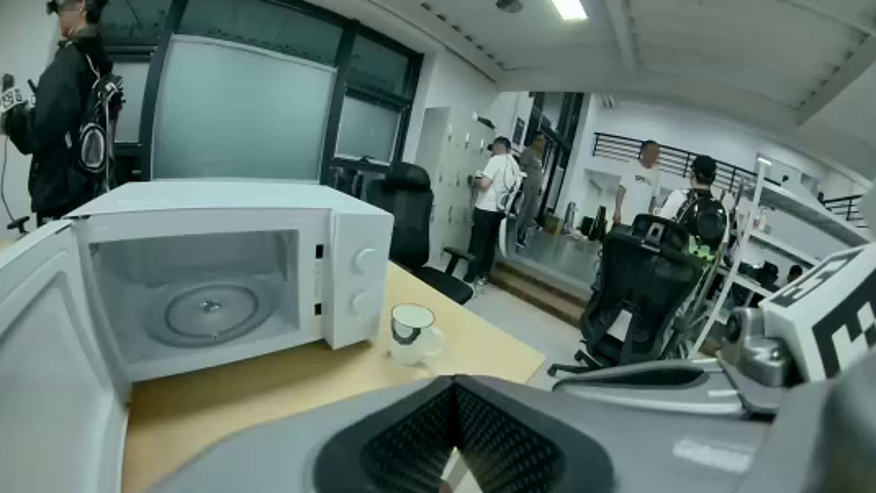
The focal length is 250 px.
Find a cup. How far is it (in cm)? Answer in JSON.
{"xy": [418, 339], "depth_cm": 38.2}
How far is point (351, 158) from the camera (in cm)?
232.9
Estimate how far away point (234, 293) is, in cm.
37.5
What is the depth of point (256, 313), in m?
0.352
